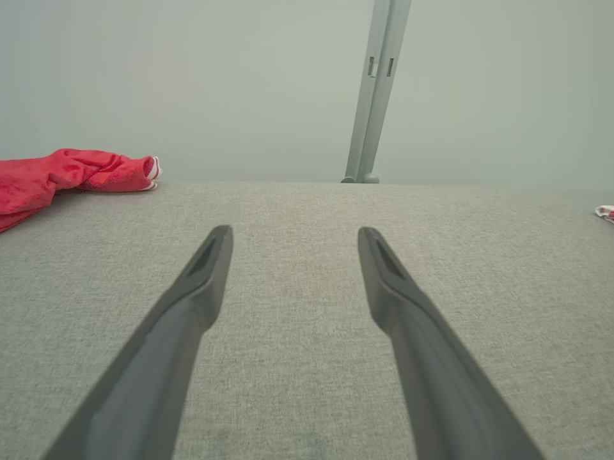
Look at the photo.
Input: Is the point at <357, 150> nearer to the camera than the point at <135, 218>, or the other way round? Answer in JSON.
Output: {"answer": "point at <135, 218>"}
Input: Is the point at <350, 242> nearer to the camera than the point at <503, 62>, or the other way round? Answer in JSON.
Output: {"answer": "point at <350, 242>"}
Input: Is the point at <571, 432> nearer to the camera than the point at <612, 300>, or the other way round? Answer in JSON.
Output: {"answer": "point at <571, 432>"}
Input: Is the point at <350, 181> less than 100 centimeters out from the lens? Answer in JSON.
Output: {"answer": true}
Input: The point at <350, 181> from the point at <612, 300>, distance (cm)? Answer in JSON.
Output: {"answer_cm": 54.8}
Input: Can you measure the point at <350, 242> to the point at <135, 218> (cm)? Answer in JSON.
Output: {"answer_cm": 21.3}
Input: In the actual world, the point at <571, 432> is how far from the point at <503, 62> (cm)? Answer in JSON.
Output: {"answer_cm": 73.9}
